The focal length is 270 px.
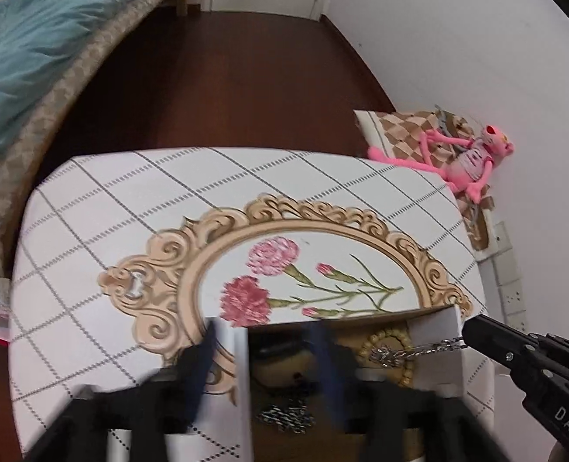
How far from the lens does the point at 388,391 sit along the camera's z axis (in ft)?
0.222

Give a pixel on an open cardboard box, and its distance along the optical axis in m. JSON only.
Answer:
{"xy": [438, 333], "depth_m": 0.200}

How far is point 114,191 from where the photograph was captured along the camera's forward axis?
9.60 inches

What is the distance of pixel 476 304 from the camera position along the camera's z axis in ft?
0.919

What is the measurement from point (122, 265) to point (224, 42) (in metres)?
1.550

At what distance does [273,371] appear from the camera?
199 millimetres

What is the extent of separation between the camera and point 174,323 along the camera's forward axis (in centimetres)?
20.3

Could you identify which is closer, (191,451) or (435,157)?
(191,451)

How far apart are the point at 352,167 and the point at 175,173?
8.30 inches

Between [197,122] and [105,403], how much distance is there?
100.8 centimetres

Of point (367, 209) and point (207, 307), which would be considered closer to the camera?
point (207, 307)

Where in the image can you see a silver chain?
[414,353]

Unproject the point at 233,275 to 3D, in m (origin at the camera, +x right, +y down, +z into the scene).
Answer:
(-0.046, 0.039, 0.234)

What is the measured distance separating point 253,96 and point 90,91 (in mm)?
794

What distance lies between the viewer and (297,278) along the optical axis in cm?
24.6

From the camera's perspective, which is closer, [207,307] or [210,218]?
[207,307]

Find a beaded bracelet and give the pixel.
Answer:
(390,342)

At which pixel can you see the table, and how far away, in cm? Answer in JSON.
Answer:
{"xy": [95, 228], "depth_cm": 22.2}

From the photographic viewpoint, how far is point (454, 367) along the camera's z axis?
6.81 inches

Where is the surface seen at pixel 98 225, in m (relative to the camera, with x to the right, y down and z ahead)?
(-0.187, -0.010, 0.224)

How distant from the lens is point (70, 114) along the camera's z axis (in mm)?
820
